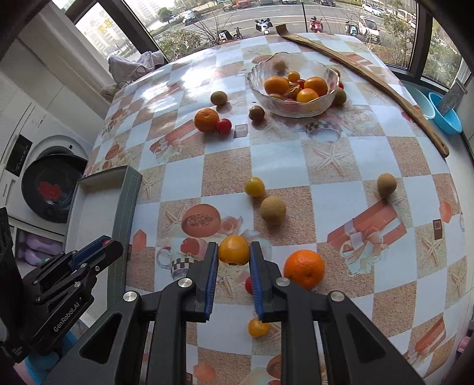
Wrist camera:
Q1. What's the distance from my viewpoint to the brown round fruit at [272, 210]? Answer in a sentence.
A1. Measured from the camera, the brown round fruit at [272, 210] is 17.2 cm away.

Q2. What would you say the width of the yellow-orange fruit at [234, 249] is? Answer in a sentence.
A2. The true width of the yellow-orange fruit at [234, 249] is 1.9 cm.

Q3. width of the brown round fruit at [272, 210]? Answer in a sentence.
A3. To grasp the brown round fruit at [272, 210], the gripper must open about 2.9 cm.

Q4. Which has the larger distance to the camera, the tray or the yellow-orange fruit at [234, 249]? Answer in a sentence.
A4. Between the yellow-orange fruit at [234, 249] and the tray, the one that lies farther from the camera is the tray.

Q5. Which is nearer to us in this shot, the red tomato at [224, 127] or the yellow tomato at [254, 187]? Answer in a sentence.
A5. Out of the red tomato at [224, 127] and the yellow tomato at [254, 187], closest to the camera is the yellow tomato.

